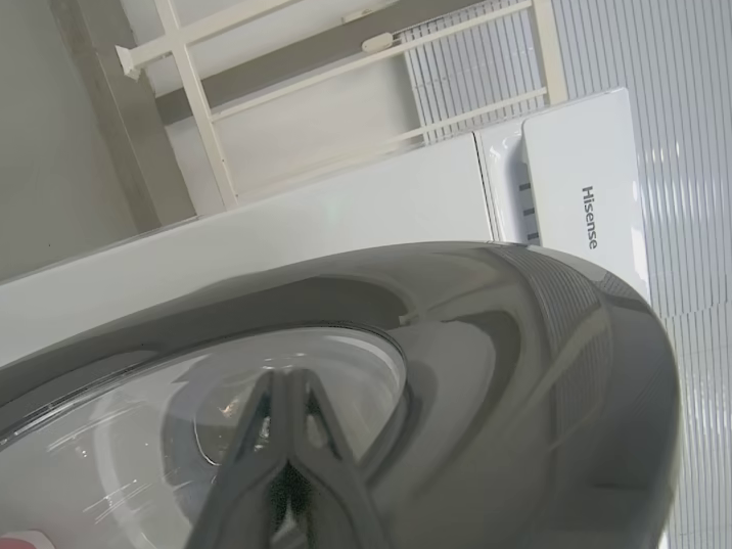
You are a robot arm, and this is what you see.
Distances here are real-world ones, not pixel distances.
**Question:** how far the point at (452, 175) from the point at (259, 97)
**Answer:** Looks like 0.852m.

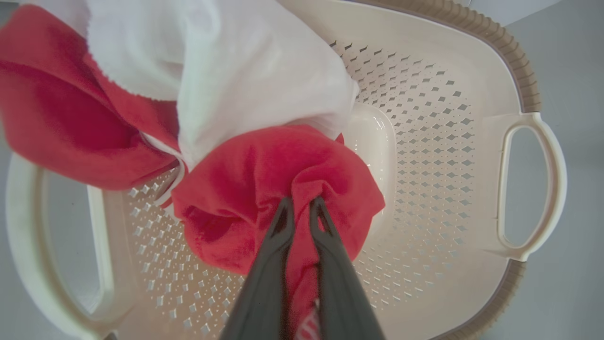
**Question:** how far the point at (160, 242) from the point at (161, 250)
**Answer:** Looks like 0.007m.

